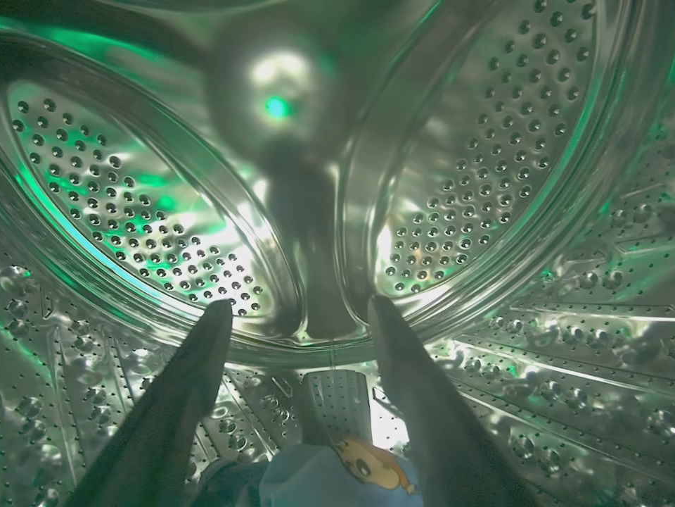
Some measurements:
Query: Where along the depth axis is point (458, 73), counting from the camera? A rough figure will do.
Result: 24 centimetres.
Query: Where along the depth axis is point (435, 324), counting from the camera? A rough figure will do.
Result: 33 centimetres.
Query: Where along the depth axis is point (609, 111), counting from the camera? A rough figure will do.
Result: 24 centimetres.
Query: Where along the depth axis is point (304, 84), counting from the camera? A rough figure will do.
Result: 23 centimetres.
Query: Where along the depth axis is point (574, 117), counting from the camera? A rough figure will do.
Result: 25 centimetres.
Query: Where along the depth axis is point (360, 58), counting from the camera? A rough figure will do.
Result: 22 centimetres.
